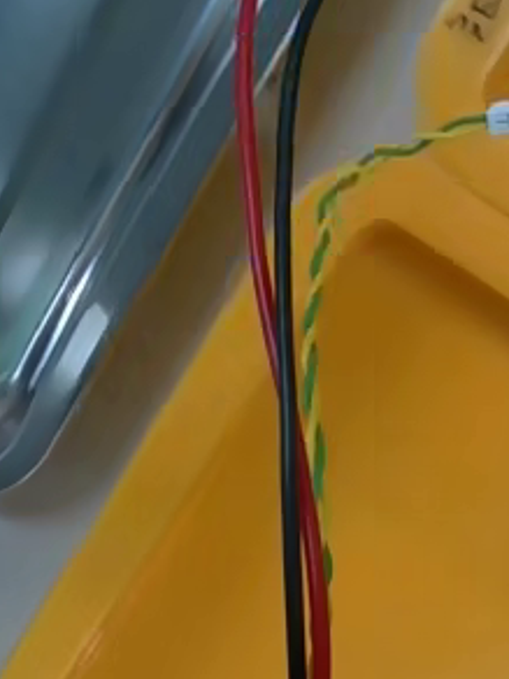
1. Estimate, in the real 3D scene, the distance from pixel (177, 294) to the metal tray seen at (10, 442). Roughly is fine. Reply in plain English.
The distance is about 0.07 m.
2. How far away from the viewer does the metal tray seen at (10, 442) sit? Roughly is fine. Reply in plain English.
It's 0.28 m away.
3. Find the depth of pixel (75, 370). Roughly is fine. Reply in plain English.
Estimated at 0.27 m.
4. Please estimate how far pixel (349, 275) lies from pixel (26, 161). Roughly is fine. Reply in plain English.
I get 0.10 m.
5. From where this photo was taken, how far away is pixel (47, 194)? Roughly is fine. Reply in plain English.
Around 0.29 m.
